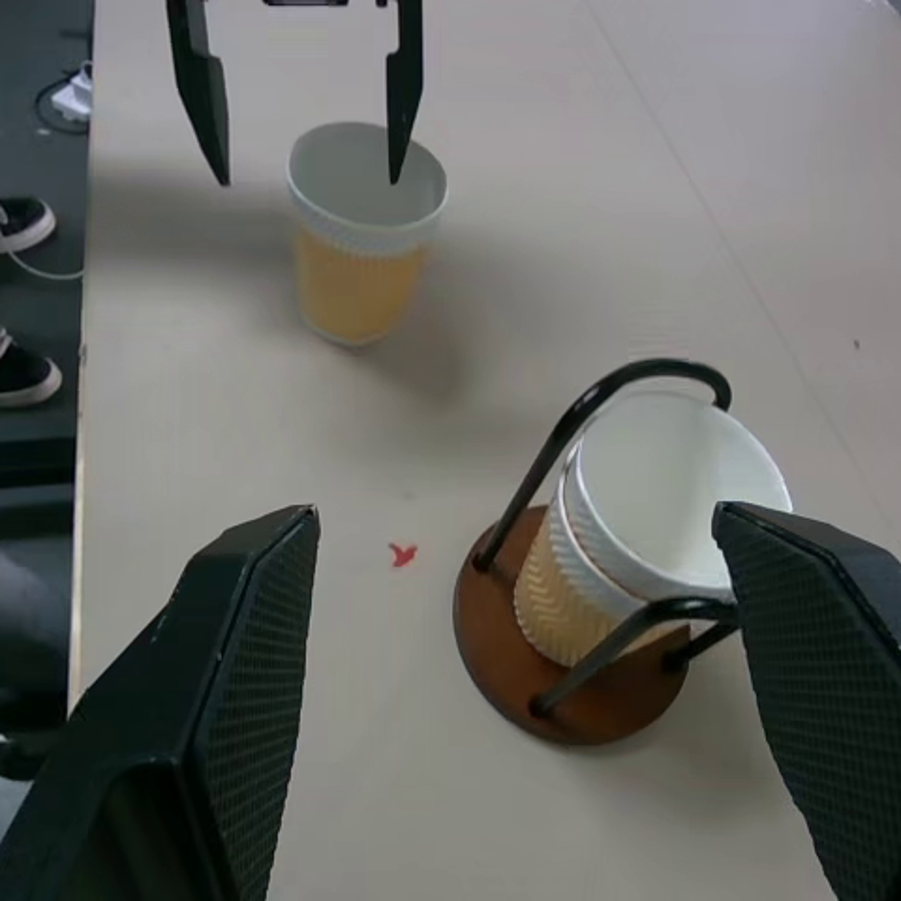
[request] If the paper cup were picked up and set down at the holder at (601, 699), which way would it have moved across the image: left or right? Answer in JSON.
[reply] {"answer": "right"}
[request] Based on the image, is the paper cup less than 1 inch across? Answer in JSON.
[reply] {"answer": false}
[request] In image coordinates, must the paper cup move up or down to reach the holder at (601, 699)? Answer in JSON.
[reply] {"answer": "down"}
